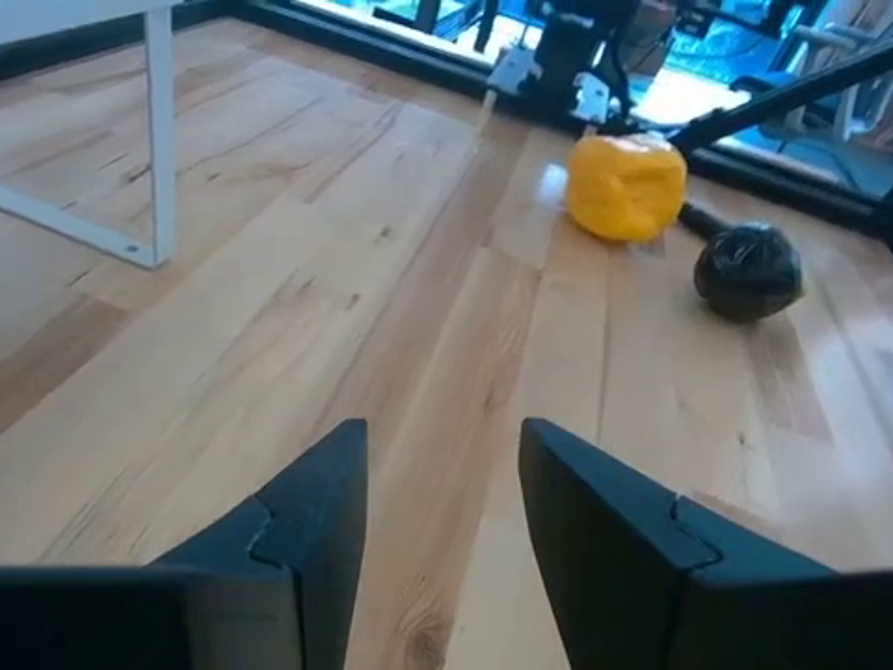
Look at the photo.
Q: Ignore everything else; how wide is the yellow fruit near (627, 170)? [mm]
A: 80
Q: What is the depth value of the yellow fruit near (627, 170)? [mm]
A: 412
